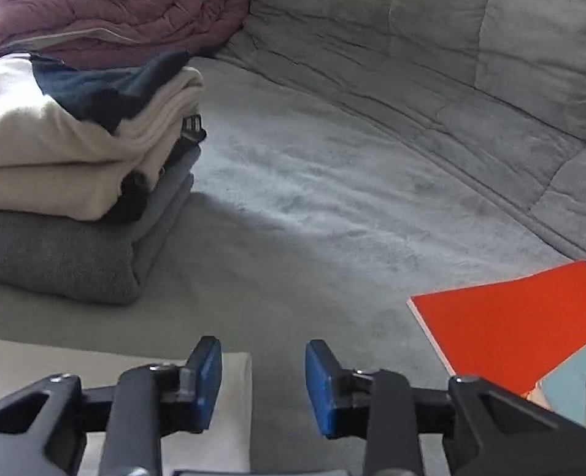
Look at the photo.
**For this photo, is point (449, 302) or point (477, 1) closer to the camera?**
Point (449, 302).

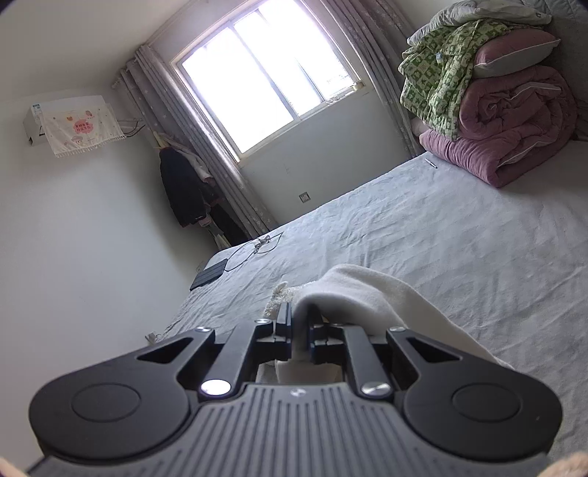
**For this photo, is point (462, 312) or point (408, 408) closer to the camera?**
Point (408, 408).

